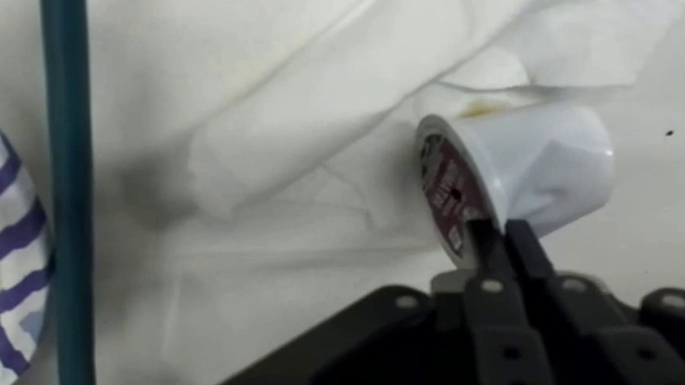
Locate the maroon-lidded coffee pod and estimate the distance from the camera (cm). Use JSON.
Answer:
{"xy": [550, 163], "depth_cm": 16.1}

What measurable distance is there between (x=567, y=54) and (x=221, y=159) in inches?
4.10

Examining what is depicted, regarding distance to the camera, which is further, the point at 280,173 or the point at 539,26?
the point at 539,26

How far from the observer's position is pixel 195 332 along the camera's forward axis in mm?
217

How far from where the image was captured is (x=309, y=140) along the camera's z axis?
146 mm

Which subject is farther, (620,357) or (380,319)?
(380,319)

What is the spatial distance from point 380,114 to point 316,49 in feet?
0.10

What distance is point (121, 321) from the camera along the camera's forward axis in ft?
0.68

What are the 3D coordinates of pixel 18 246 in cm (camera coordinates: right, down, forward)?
(-7.4, 1.2, 14.4)

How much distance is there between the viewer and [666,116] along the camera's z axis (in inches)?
8.34

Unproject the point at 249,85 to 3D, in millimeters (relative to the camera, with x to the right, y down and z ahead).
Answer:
(-26, -30, 175)

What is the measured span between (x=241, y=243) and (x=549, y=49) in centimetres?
11.4

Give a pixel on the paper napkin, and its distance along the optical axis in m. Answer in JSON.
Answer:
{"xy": [381, 71], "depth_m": 0.144}

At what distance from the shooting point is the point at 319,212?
202 mm

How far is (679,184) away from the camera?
0.23 metres

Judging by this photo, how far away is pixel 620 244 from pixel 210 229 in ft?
0.53

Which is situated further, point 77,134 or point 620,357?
point 77,134

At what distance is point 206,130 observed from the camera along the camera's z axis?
15.6cm

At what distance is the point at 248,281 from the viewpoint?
0.21 meters
